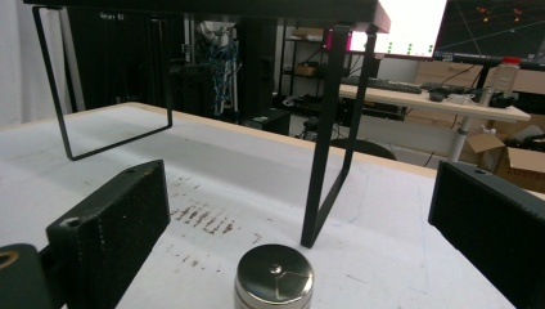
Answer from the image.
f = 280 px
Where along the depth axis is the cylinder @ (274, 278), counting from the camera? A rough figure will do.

14 centimetres

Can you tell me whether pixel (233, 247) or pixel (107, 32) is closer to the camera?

pixel (233, 247)

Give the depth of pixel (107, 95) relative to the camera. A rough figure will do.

192 centimetres

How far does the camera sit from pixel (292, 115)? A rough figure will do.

322 centimetres

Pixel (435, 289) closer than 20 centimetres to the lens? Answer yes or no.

no

